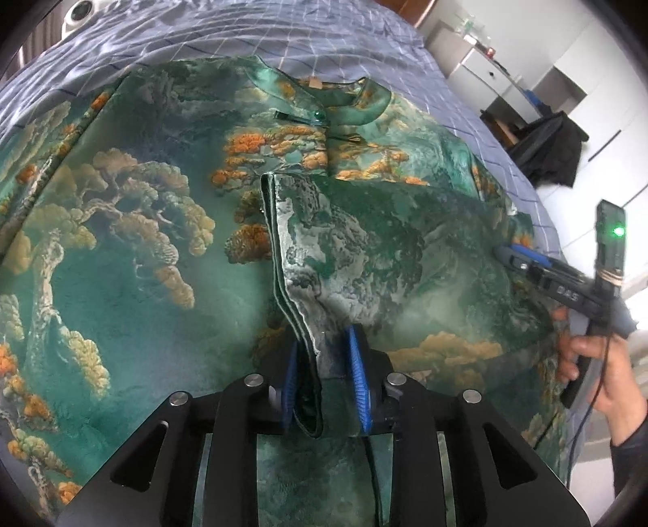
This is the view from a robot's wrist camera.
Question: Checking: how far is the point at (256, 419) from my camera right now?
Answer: The point at (256, 419) sits about 0.062 meters away.

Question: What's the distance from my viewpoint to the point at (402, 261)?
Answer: Its depth is about 0.127 meters.

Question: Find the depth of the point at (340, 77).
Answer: That's 0.296 meters.

